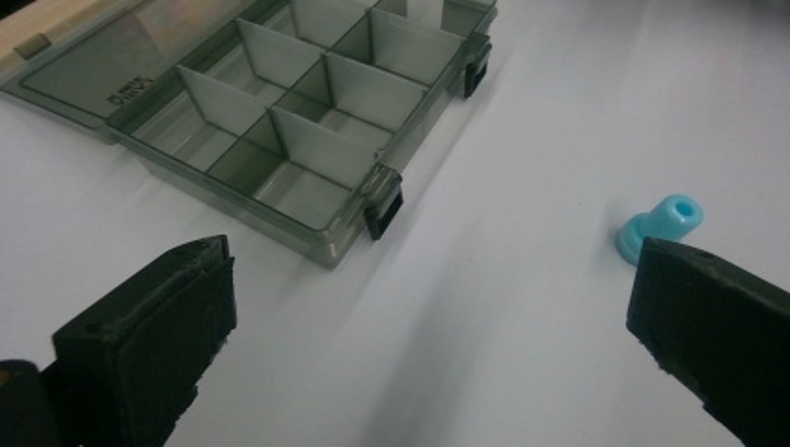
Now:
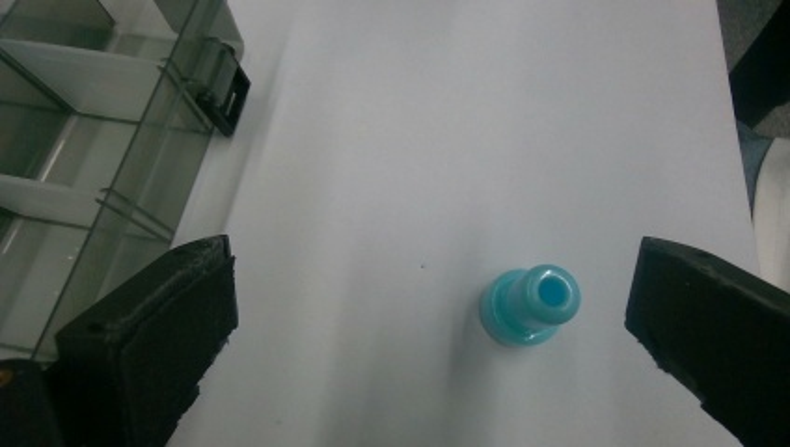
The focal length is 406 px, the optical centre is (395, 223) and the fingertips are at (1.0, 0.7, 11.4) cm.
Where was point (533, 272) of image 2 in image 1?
[668, 199]
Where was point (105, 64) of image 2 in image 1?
[427, 33]
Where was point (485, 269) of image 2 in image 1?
[629, 209]
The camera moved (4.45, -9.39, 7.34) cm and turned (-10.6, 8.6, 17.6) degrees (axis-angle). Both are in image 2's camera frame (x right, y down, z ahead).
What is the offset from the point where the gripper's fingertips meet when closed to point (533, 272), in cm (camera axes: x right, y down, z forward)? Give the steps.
In image 1: (668, 199)
Lens distortion: small
Without the rotation = (668, 199) rotated by (10.6, -8.6, -17.6) degrees = (568, 58)
Parallax in y = 58 − 272 = -214 px
Pixels from centre = 58 − 223 = -165 px
Depth = (focal length × move down − pixels from centre × move ahead) ÷ parallax = (406 × (-9.39) − (-165) × 7.34) ÷ (-214) = (-3812.34 − (-1211.1)) ÷ (-214) = -2601.24 ÷ (-214) = 12.2 cm
Right of the camera = (x − centre x) × depth ÷ focal length = (533 − 395) × 12.2 ÷ 406 = 4.1 cm
Down from the camera = (y − centre y) × depth ÷ focal length = (272 − 223) × 12.2 ÷ 406 = 1.5 cm
Offset = (right, down, depth) − fingertips = (4.1, 1.5, 12.2) − (1.0, 0.7, 11.4) = (3.1, 0.8, 0.8) cm
Between the fingers? maybe
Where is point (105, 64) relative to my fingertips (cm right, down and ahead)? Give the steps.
In image 1: (427, 33)
Lens distortion: small
Without the rotation = (427, 33) rotated by (10.6, -8.6, -17.6) degrees = (288, -61)
Parallax in x = 288 − 105 = 183 px
Pixels from centre = 288 − 395 = -107 px
Depth = (focal length × move right − pixels from centre × move ahead) ÷ parallax = (406 × 4.45 − (-107) × 7.34) ÷ 183 = (1806.7 − (-785.38)) ÷ 183 = 2592.08 ÷ 183 = 14.2 cm
Right of the camera ≈ -10.3 cm
Down from the camera ≈ -5.7 cm
Offset = (right, down, depth) − fingertips = (-10.3, -5.7, 14.2) − (1.0, 0.7, 11.4) = (-11.3, -6.4, 2.8) cm
Between the fingers? no
